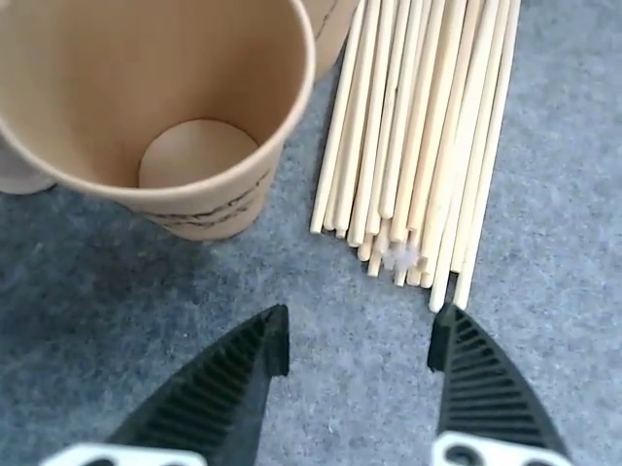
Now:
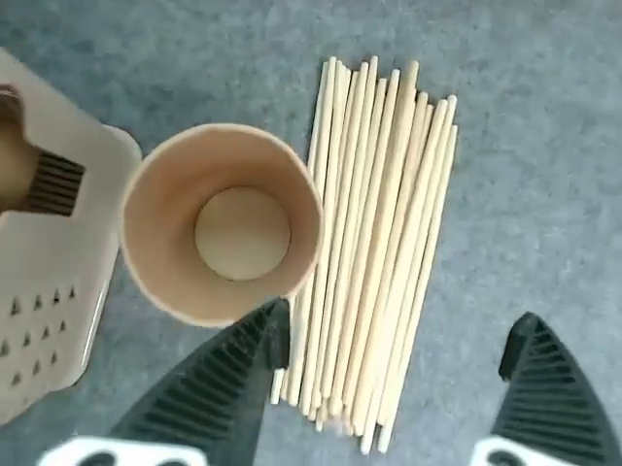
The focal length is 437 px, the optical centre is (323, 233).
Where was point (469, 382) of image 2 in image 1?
[565, 235]
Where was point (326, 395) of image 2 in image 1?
[386, 215]
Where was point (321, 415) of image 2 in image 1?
[378, 246]
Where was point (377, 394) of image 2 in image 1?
[450, 232]
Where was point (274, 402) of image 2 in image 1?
[315, 230]
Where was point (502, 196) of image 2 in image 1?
[579, 34]
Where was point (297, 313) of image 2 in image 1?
[348, 121]
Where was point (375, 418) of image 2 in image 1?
[449, 263]
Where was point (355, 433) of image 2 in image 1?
[421, 283]
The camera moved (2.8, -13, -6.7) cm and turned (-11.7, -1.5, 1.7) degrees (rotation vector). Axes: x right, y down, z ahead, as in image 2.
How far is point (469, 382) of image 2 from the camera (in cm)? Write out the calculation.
In image 1: (565, 235)
Lens distortion: small
Corrected for the turn = (565, 235) rotated by (11.7, 1.5, -1.7) degrees = (584, 136)
Parallax in y = 136 − 382 = -246 px
Pixels from centre = 136 − 233 = -97 px
Depth = (focal length × move down − pixels from centre × move ahead) / parallax = (437 × (-13) − (-97) × (-6.7)) / (-246) = (-5681 − 649.9) / (-246) = -6330.9 / (-246) = 25.7 cm
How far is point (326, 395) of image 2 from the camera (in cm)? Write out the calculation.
In image 1: (386, 215)
Lens distortion: small
Corrected for the turn = (386, 215) rotated by (11.7, 1.5, -1.7) degrees = (398, 121)
Parallax in y = 121 − 395 = -274 px
Pixels from centre = 121 − 233 = -112 px
Depth = (focal length × move down − pixels from centre × move ahead) / parallax = (437 × (-13) − (-112) × (-6.7)) / (-274) = (-5681 − 750.4) / (-274) = -6431.4 / (-274) = 23.5 cm
